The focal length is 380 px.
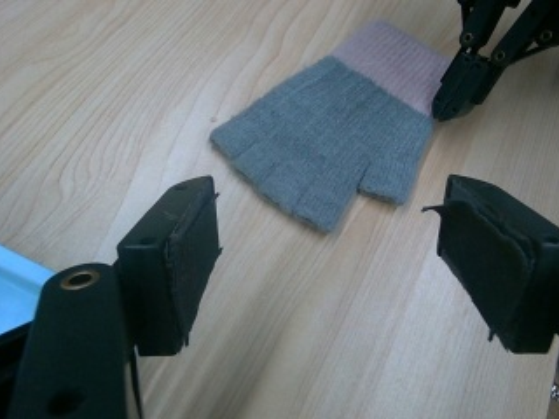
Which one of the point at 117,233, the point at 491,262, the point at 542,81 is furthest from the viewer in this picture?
the point at 542,81

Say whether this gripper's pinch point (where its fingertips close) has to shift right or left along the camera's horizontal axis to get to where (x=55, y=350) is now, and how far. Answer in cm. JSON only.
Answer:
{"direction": "left", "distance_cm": 4.5}

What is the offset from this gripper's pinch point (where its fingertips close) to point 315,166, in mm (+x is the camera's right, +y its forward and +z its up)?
(10, 116, 21)

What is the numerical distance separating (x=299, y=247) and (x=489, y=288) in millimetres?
133

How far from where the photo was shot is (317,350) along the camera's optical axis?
7.38 inches

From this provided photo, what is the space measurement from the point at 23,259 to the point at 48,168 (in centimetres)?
12.3

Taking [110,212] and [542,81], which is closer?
[110,212]

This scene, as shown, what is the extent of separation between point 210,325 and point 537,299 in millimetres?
152

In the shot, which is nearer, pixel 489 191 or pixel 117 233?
pixel 489 191

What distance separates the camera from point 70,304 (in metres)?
0.066

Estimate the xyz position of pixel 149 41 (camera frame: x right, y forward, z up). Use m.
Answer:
(-0.088, 0.264, 0.115)

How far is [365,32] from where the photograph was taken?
0.280 meters

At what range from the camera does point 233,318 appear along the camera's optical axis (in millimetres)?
192

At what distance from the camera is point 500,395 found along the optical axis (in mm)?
182

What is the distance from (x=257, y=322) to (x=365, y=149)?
0.393 feet

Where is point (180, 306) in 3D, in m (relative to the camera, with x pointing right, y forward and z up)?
(-0.020, 0.078, -0.020)

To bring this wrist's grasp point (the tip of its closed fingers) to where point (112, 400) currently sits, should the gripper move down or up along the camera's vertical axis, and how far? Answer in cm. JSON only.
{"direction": "down", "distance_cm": 2.9}

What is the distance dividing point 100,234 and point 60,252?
0.067 feet

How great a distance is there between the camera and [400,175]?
225 mm

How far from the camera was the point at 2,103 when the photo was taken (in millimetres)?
237

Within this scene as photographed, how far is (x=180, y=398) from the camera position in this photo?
0.176m

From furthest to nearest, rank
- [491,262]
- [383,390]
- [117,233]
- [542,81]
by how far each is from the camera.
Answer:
[542,81] → [117,233] → [383,390] → [491,262]

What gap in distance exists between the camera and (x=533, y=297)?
70 millimetres

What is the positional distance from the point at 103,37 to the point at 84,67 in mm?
28

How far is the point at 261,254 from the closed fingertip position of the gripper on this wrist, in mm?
105

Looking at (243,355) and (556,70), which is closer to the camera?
(243,355)

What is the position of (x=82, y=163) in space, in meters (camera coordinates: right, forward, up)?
(-0.112, 0.223, 0.026)
